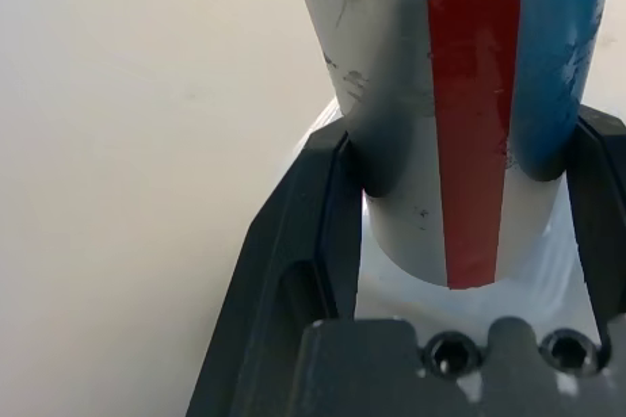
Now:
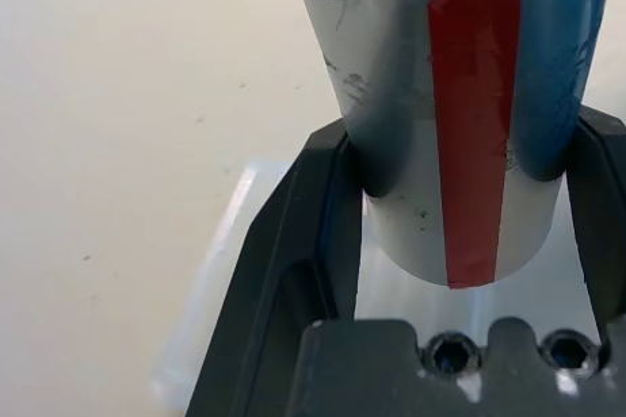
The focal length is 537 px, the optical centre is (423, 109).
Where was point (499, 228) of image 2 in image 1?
on the gripper
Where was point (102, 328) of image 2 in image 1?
[192, 194]
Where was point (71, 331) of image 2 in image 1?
[165, 187]
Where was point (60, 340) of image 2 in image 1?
[154, 193]
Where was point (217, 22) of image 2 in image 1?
out of view
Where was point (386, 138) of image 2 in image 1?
on the gripper
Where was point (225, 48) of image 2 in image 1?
out of view
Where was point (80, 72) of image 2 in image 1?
out of view
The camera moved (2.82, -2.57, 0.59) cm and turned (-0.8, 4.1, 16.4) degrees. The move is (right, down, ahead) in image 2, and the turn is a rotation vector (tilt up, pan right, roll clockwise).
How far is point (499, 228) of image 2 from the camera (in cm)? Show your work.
In image 1: it moves with the camera, so can't triangulate
Depth by eye ~ 12.6 cm
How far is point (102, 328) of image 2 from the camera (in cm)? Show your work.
In image 1: (192, 194)
Lens distortion: small
Without the rotation = (192, 194) rotated by (0.8, -4.1, -16.4) degrees = (180, 258)
Parallax in x = 180 - 102 = 78 px
Pixels from centre = 180 - 423 = -243 px
Depth = (focal length * move right - pixels from centre * move ahead) / parallax = (537 * 2.82 - (-243) * 0.59) / 78 = (1514.34 - (-143.37)) / 78 = 1657.71 / 78 = 21.3 cm
